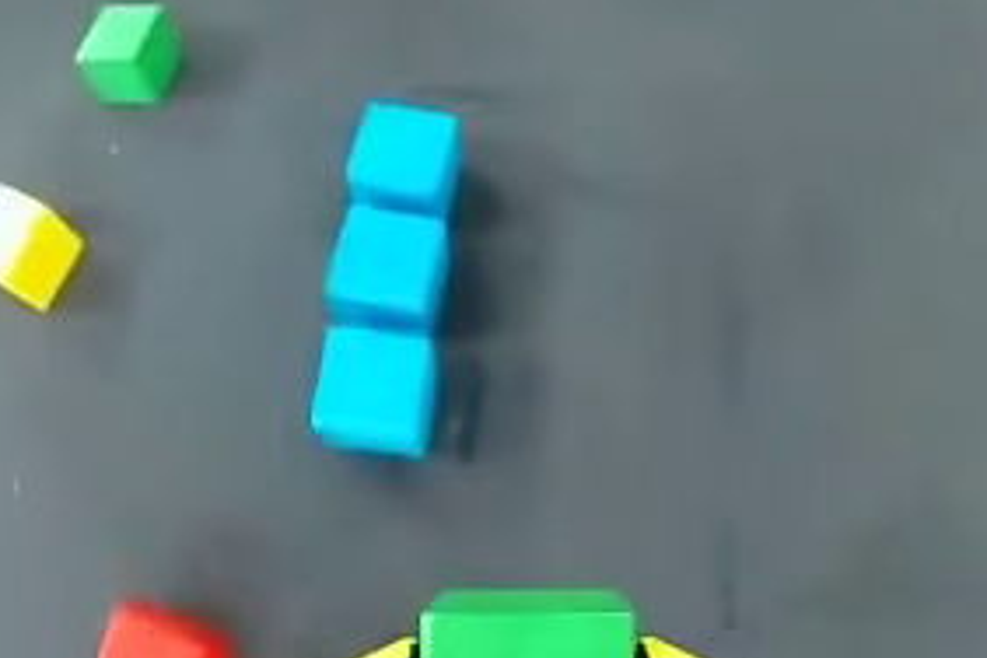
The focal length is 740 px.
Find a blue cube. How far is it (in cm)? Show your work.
Pixel: (379, 372)
Endpoints: (366, 454), (384, 333)
Size in pixels = √((384 - 366)² + (454 - 333)²) = 122 px
Real size ≈ 3.4 cm
Depth = focal length × real size / size in pixels = 740 × 3.4 / 122 = 20.6 cm
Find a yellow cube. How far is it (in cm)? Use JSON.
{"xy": [22, 246], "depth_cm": 20.2}
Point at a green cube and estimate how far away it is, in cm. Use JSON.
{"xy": [131, 54], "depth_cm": 22.6}
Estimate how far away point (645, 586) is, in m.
0.220
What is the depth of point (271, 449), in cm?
22.2
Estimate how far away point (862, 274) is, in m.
0.257
